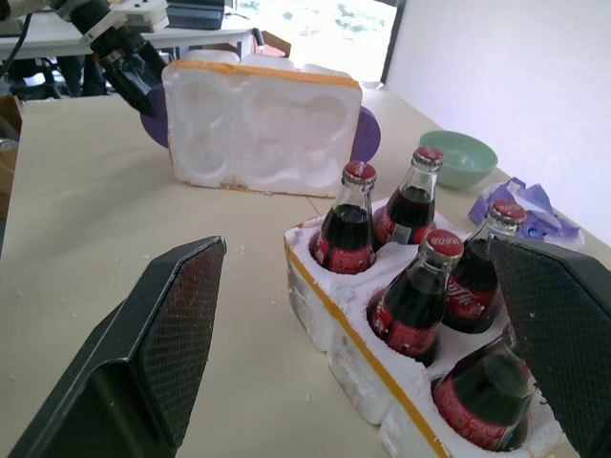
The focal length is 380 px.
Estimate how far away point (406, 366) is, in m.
0.268
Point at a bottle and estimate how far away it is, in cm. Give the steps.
Location: (474, 295)
Opposite edges: (465, 332), (500, 199)
Apparent size = sqrt((500 - 465)^2 + (332 - 199)^2) = 138 px
Actual size: about 11.5 cm
Distance = focal length * actual size / apparent size = 380 * 11.5 / 138 = 31.7 cm
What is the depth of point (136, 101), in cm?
46.6
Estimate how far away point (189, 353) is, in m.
0.075
